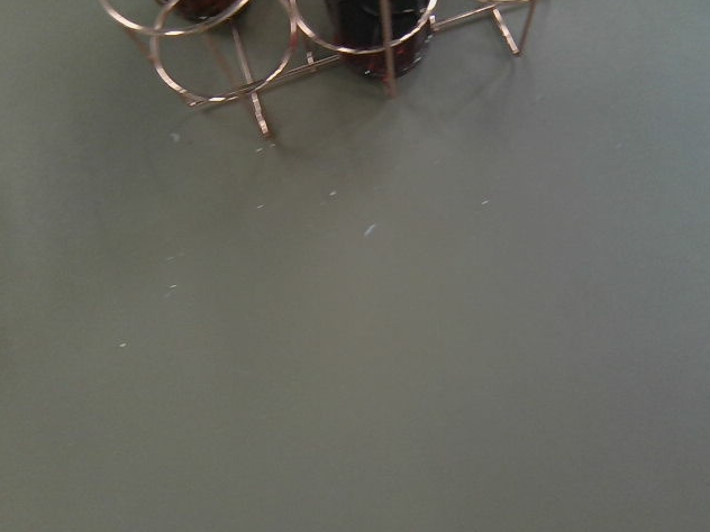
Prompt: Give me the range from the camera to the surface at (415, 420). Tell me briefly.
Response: Looks like 27.6cm.

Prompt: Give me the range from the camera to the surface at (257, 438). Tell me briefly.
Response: Looks like 28.4cm.

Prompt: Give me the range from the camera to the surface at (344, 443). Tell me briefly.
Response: Looks like 27.8cm.

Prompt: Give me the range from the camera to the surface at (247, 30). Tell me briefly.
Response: Looks like 34.5cm.

